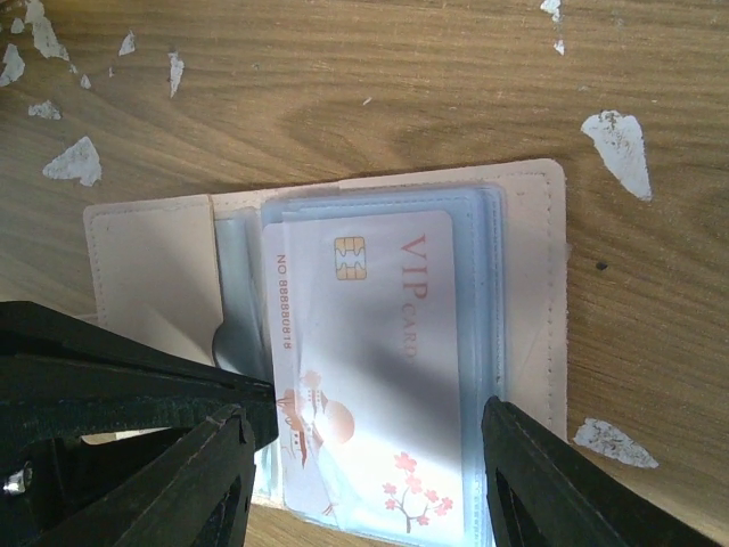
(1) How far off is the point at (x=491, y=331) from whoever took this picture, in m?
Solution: Approximately 0.108 m.
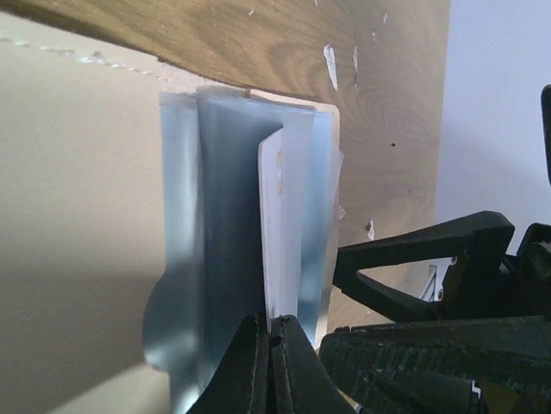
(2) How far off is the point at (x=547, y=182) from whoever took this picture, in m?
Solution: Approximately 0.513 m.
